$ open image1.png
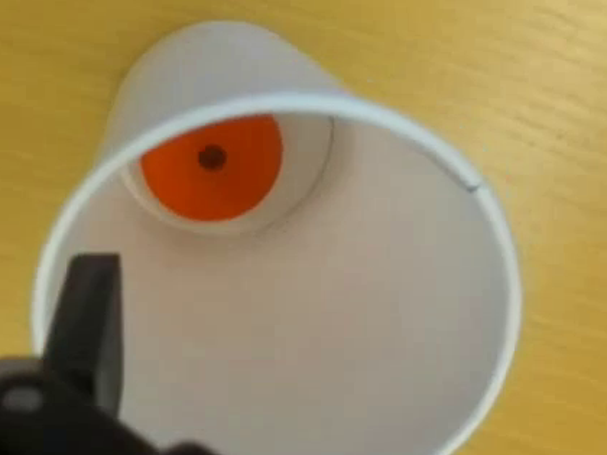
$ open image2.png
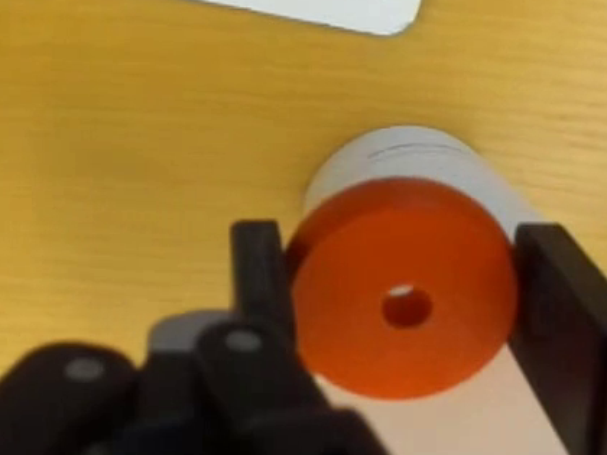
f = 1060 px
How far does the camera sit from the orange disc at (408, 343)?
approx. 17.3 cm
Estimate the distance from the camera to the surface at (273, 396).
approx. 11.6 cm
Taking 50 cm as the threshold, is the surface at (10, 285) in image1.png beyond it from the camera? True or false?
false
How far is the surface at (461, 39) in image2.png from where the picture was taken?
approx. 30.6 cm
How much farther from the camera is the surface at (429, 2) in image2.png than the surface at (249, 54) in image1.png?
7.9 cm
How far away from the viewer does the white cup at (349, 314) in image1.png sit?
approx. 24.9 cm
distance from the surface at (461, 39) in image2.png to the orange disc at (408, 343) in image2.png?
approx. 15.4 cm
